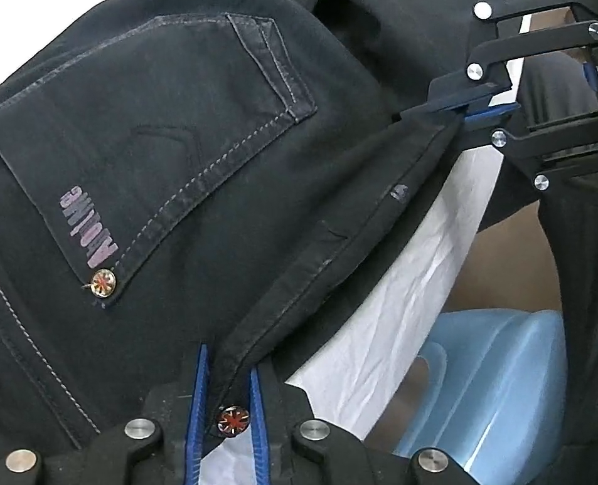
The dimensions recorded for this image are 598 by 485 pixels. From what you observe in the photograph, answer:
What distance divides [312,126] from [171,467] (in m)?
0.12

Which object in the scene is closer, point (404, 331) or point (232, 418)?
point (232, 418)

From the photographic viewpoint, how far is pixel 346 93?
159mm

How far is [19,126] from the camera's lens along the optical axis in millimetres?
112

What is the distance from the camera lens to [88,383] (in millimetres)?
91

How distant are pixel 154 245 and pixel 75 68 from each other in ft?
0.28

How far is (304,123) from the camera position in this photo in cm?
14.2

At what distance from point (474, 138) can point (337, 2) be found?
0.11 m

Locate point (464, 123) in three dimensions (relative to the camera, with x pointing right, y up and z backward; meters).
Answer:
(0.071, 0.049, -0.148)

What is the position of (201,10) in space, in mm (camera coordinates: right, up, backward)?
(-41, 110, -156)

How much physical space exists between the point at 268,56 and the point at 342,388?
0.14 meters

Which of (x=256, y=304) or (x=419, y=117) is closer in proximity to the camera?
(x=256, y=304)

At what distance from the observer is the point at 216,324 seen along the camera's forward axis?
0.11 m

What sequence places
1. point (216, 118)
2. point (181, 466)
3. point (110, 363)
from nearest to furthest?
point (181, 466), point (110, 363), point (216, 118)

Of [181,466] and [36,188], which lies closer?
[181,466]

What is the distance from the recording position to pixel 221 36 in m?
0.15

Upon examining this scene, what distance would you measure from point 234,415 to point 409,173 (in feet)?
0.32

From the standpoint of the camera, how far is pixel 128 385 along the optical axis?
95 mm

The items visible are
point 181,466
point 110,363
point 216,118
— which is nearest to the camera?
point 181,466

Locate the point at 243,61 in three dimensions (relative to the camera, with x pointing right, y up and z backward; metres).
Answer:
(-0.020, 0.074, -0.147)

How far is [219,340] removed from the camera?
0.11m

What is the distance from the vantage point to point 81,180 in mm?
113

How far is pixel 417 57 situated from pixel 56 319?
206 mm
